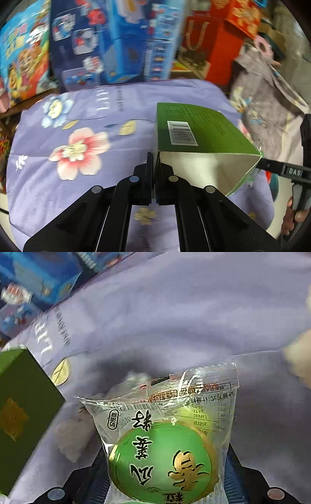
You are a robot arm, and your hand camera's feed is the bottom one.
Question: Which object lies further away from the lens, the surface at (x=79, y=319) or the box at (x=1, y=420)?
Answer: the surface at (x=79, y=319)

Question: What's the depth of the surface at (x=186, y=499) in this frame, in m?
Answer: approximately 0.097 metres

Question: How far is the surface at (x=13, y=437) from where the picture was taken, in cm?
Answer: approximately 13.5 centimetres

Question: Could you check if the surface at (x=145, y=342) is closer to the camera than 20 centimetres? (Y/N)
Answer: N

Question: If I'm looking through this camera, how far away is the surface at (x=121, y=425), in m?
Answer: approximately 0.100 metres

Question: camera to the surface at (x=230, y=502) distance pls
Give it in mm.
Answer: approximately 89 millimetres

